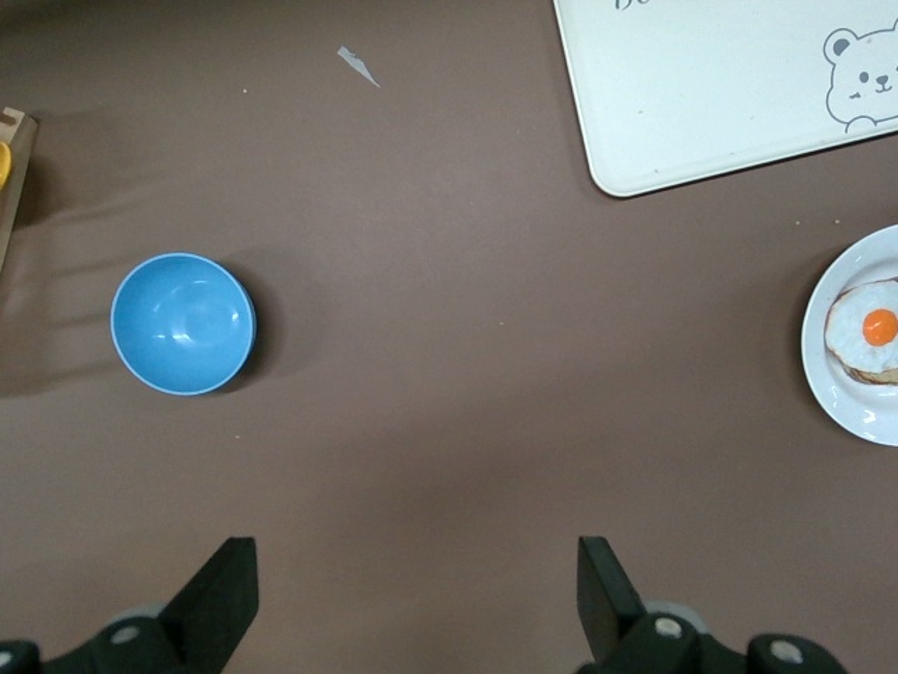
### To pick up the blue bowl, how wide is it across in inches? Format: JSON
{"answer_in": 5.3}

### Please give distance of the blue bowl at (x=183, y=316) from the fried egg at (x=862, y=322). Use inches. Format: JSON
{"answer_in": 26.6}

